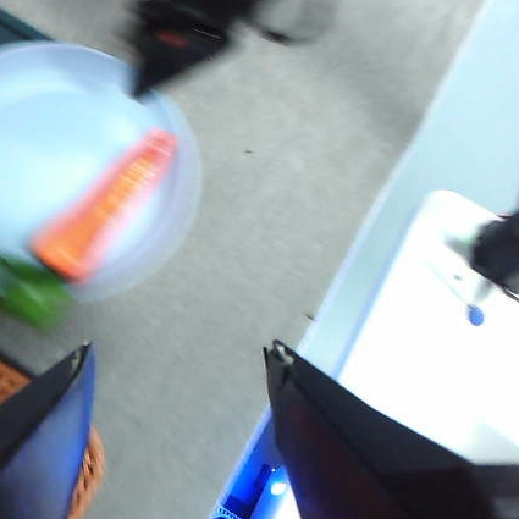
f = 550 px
The carrot at (105, 204): left or right of the hand?
A) left B) right
A
Approach-axis distance from fingertips to the carrot at (105, 204), please.
A) 509 millimetres B) 286 millimetres C) 1609 millimetres D) 905 millimetres
B
